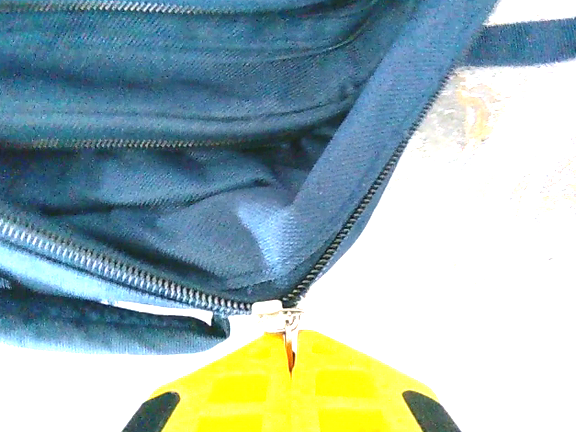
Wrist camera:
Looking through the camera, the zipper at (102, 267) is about 3.8 inches away.
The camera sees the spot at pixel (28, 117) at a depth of 5.1 inches.
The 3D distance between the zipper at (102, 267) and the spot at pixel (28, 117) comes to 3.0 inches.
